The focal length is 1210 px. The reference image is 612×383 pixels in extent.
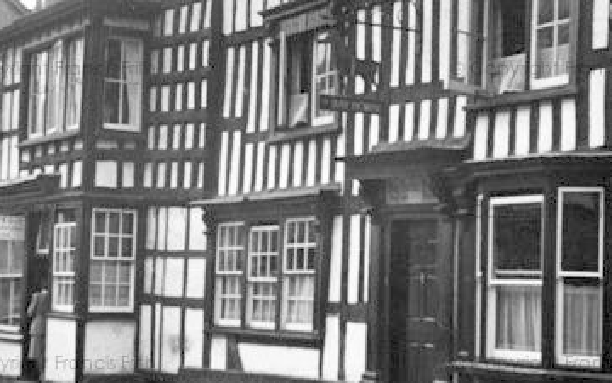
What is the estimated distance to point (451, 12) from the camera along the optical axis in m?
15.4

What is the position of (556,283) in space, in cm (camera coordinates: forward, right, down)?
(1352, 281, 103)

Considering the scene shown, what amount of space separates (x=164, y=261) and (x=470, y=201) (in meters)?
8.09

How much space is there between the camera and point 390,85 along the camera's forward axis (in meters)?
16.6

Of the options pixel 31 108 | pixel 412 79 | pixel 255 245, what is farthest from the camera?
pixel 31 108

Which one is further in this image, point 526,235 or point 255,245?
point 255,245

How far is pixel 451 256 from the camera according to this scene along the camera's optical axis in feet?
49.9

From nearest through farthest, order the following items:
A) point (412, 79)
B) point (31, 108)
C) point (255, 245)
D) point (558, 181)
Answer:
1. point (558, 181)
2. point (412, 79)
3. point (255, 245)
4. point (31, 108)

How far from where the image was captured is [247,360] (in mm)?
19235

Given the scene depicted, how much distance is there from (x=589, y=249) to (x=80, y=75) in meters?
11.5

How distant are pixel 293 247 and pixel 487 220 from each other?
14.7 ft

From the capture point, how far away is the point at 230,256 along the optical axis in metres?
19.9

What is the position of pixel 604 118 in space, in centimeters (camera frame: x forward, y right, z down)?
(1327, 327, -80)

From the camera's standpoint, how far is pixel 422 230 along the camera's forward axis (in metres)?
16.1

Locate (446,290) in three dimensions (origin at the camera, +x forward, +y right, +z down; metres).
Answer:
(15.27, 1.77, 1.24)

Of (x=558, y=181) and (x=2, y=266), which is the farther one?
(x=2, y=266)

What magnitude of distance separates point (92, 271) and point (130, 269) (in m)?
0.70

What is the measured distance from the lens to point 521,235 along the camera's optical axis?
14.2 metres

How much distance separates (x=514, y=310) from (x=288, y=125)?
19.0 ft

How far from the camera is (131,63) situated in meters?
22.1

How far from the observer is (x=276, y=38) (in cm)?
1896

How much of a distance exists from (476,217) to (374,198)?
2127 millimetres

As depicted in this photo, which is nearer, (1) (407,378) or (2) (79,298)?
(1) (407,378)
